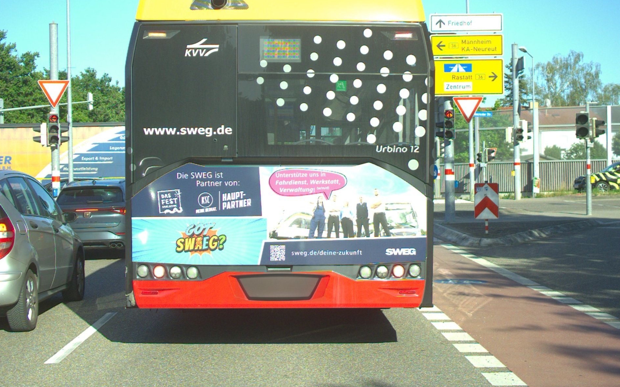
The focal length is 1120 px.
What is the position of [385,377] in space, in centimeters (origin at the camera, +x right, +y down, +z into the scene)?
(57, 139, 851)

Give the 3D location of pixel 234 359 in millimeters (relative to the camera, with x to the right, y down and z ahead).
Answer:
(-613, 1350, 9172)

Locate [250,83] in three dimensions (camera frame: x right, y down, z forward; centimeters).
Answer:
(-48, -88, 903)

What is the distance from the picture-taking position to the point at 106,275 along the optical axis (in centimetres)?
1665

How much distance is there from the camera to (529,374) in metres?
8.51

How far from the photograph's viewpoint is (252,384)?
8.05m

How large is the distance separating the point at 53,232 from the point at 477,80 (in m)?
20.7

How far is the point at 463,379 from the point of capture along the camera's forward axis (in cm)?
839

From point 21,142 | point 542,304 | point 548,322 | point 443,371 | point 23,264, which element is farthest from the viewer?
point 21,142

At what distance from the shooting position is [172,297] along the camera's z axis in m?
9.11

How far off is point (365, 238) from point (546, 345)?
6.92ft

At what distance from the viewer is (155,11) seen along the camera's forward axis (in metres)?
9.11

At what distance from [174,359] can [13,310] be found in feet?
7.19

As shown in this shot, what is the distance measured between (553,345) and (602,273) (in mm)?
7382

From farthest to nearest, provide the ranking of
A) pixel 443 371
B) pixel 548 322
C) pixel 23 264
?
pixel 548 322, pixel 23 264, pixel 443 371

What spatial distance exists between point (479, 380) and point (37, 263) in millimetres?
4619

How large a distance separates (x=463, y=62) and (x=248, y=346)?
21933 millimetres

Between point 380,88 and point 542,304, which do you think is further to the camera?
point 542,304

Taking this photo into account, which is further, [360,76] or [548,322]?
[548,322]

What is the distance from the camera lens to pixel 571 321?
1158 centimetres

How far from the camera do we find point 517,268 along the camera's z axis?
17802 millimetres

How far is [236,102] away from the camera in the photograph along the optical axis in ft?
29.6

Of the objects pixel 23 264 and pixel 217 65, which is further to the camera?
pixel 23 264
